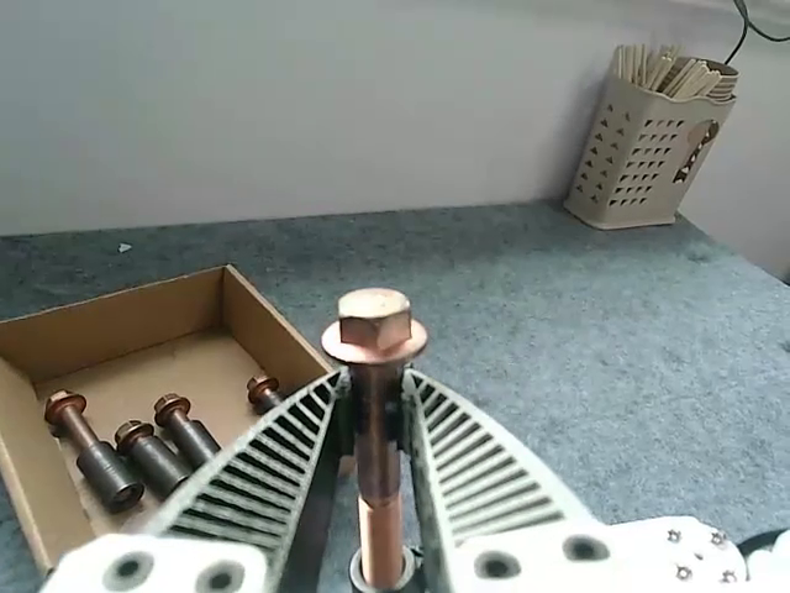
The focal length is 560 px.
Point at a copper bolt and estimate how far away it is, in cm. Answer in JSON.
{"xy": [264, 398], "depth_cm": 33.3}
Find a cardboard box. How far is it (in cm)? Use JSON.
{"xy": [193, 334], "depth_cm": 38.0}
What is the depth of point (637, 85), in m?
0.560
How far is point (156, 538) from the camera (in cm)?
7.5
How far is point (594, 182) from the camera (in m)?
0.629
